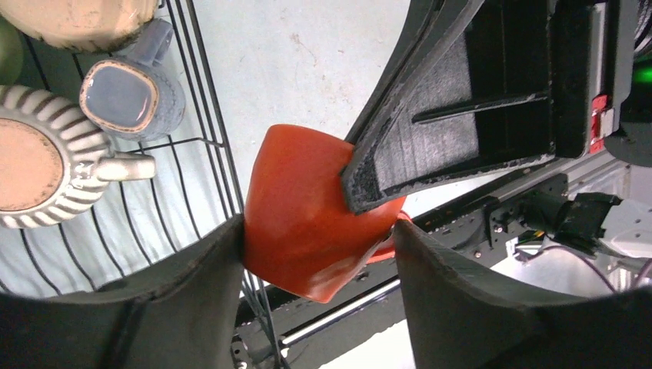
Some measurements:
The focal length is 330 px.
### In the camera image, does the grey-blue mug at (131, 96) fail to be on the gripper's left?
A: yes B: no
B

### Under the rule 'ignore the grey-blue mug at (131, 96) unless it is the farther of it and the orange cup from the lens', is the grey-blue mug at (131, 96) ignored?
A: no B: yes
A

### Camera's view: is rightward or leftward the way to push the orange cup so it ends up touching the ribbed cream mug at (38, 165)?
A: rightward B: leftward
B

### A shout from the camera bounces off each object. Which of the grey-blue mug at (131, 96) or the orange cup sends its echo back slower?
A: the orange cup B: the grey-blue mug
B

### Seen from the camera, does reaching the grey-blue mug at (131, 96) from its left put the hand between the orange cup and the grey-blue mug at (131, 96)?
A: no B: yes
A

